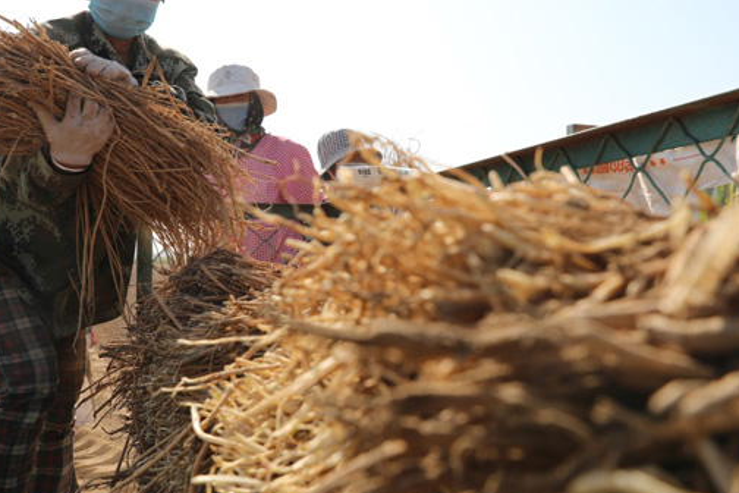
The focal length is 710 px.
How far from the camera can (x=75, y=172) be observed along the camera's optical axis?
304 centimetres

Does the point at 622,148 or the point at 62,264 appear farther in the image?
the point at 62,264

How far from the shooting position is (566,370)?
52cm

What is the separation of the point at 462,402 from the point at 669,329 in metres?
0.16

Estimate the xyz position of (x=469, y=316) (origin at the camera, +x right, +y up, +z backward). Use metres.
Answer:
(0.10, -0.07, -0.68)

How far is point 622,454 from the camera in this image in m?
0.49

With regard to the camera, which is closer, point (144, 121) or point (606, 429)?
point (606, 429)

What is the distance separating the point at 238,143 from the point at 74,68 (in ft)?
7.09

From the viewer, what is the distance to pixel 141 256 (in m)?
3.70

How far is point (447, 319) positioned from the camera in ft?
2.22

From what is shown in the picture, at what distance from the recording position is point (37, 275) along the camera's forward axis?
3271 millimetres

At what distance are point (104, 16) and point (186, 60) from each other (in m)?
0.45

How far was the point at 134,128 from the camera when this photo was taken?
306 cm

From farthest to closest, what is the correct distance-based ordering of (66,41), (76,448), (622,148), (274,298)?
1. (76,448)
2. (66,41)
3. (622,148)
4. (274,298)

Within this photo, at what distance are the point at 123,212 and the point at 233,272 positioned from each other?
0.87m

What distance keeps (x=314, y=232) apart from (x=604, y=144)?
1.33 m

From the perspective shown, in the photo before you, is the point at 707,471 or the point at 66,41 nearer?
the point at 707,471

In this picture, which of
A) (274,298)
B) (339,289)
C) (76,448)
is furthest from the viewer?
(76,448)

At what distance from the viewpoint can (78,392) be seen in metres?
3.61

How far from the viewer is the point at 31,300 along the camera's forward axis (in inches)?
129

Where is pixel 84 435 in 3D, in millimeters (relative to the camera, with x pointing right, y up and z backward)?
(-2722, -1800, -7450)

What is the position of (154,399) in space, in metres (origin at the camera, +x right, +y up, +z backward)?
(-0.61, -0.43, -2.18)

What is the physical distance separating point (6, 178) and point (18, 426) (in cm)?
102
